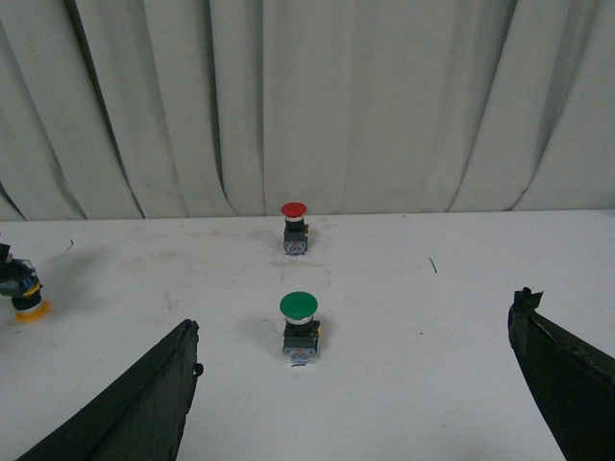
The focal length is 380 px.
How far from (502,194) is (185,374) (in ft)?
2.330

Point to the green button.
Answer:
(299, 327)

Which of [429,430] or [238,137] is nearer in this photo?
[429,430]

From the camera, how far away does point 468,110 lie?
59.5 cm

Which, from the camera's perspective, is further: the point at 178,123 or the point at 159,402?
the point at 178,123

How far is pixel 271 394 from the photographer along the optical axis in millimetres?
385

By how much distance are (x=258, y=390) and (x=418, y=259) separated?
12.40 inches

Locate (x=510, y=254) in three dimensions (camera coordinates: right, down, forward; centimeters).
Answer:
(31.2, 3.1, 58.5)

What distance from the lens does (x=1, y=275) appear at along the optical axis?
437 mm

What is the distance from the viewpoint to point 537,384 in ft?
0.294

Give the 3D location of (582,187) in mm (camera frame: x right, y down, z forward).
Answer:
(487, -84, 671)

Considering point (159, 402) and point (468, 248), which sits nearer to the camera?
point (159, 402)

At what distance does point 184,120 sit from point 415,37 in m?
0.360

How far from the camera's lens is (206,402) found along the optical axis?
1.243ft

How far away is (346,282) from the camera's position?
1.770ft

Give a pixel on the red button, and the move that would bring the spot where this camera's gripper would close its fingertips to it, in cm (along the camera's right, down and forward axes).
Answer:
[295, 226], offset (-2.6, -3.6, 47.4)

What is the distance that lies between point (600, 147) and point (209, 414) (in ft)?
2.316

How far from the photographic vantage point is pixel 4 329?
47.7 centimetres

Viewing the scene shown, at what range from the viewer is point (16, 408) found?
380mm
